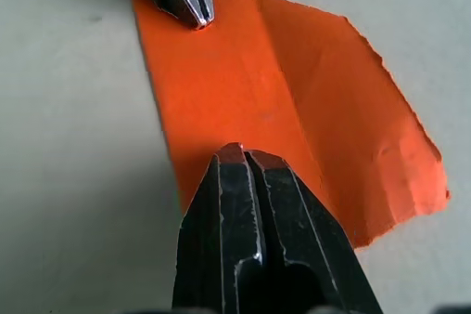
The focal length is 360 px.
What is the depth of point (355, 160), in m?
0.107
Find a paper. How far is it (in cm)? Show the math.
Location: (281, 79)
Opposite edges: (166, 135), (392, 79)
Apparent size = √((392 − 166)² + (135 − 79)²) = 233 px
Actual size ≈ 8.0 cm
Depth = focal length × actual size / apparent size = 360 × 8.0 / 233 = 12.4 cm
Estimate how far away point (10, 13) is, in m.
0.134
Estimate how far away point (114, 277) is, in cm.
9.3
